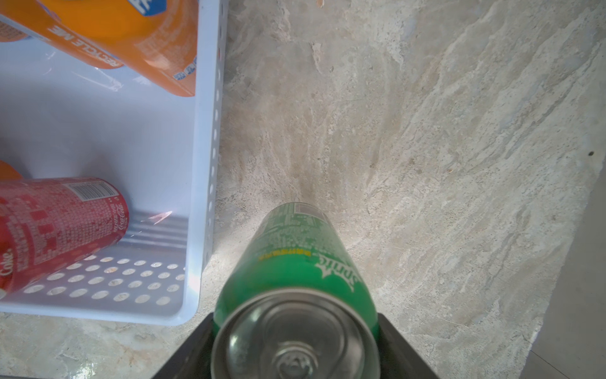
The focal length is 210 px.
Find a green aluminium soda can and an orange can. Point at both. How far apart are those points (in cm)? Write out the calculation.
Green aluminium soda can: at (297, 324), depth ≈ 6.9 cm
Orange can: at (146, 30), depth ≈ 10.3 cm
Difference across the image ≈ 13.5 cm
Depth difference = 10.3 - 6.9 = 3.4 cm
Total distance = √(difference across the image² + depth difference²) = √(13.5² + 3.4²) = 13.9 cm
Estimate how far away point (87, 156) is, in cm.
19.9
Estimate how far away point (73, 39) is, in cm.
13.9
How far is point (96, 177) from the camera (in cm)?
20.1
